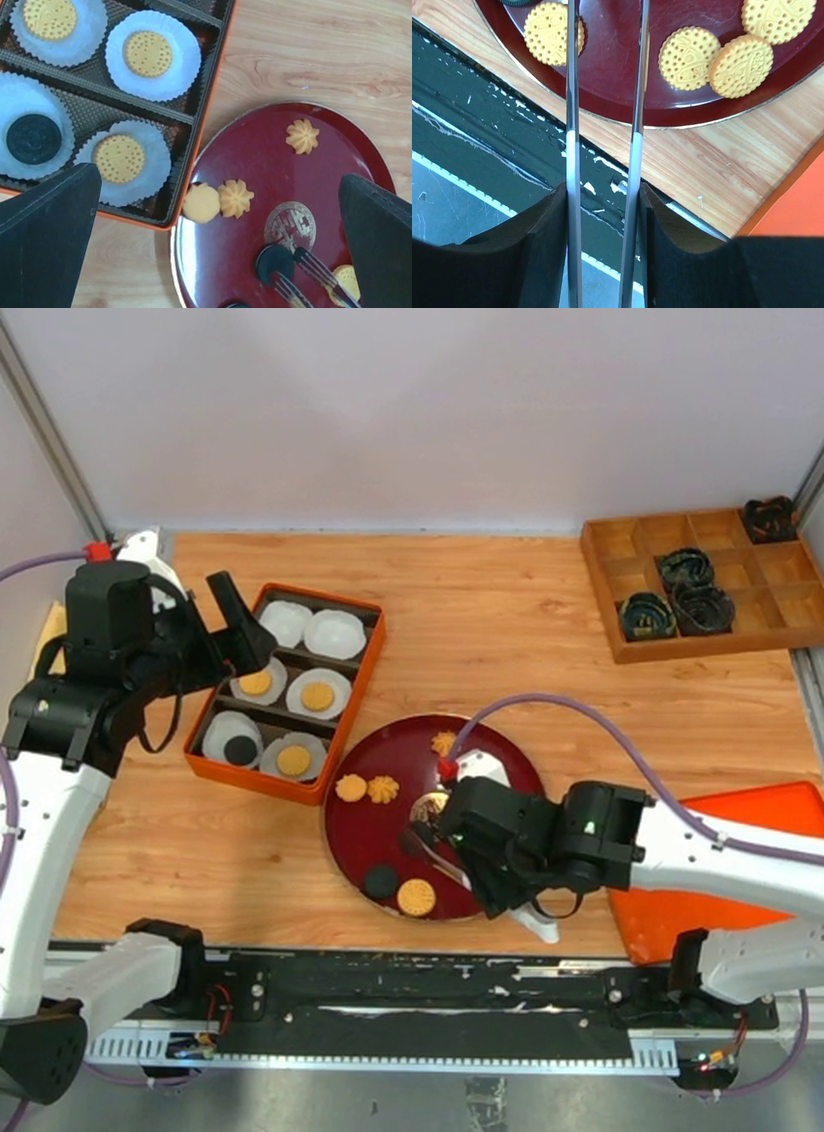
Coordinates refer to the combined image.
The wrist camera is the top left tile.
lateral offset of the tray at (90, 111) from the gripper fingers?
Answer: From here, 12.6 centimetres to the left.
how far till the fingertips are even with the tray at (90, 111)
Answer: 18.3 centimetres in the pointing direction.
